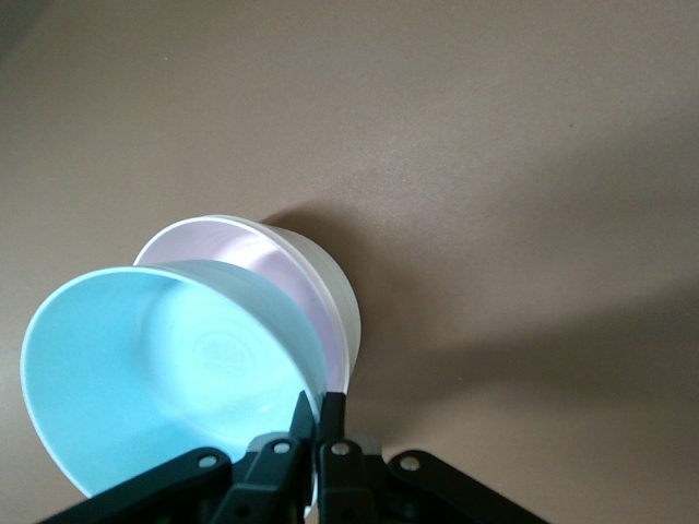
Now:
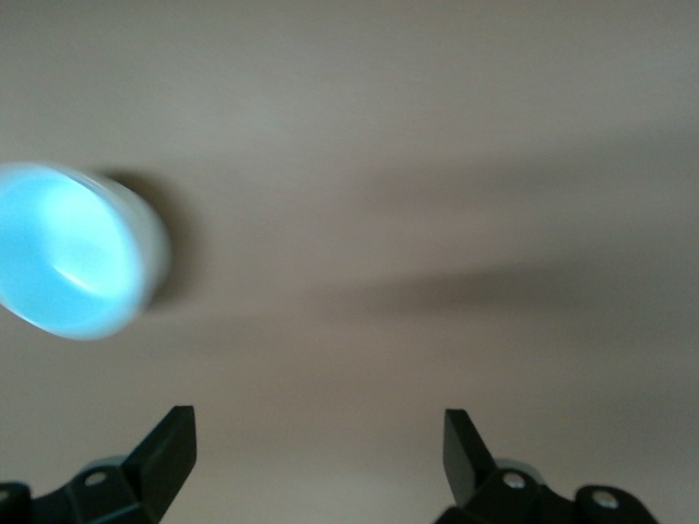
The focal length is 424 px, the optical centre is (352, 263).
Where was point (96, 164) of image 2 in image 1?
[272, 221]
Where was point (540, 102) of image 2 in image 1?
out of view
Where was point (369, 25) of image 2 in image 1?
out of view
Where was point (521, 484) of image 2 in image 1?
on the gripper
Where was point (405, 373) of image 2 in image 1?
out of view
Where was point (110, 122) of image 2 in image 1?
[283, 156]
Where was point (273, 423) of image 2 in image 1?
out of view
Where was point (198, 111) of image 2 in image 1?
[405, 94]
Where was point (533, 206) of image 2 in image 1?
out of view
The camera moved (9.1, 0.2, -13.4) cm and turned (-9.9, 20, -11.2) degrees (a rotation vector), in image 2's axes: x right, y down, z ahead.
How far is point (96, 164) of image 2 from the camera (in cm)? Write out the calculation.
Match in image 1: (272, 221)
Lens distortion: small
Without the rotation = (272, 221) rotated by (9.9, -20, 11.2) degrees = (114, 99)
Shift in y = 99 - 164 = -65 px
Pixels from centre = 99 - 263 = -164 px
Depth = (focal length · move down - pixels from centre · move ahead) / shift = (424 · 0.2 - (-164) · (-13.4)) / (-65) = (84.8 - 2197.6) / (-65) = -2112.8 / (-65) = 32.5 cm
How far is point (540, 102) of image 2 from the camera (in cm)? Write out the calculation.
Match in image 1: out of view, so can't triangulate
Depth by eye ≈ 28.7 cm
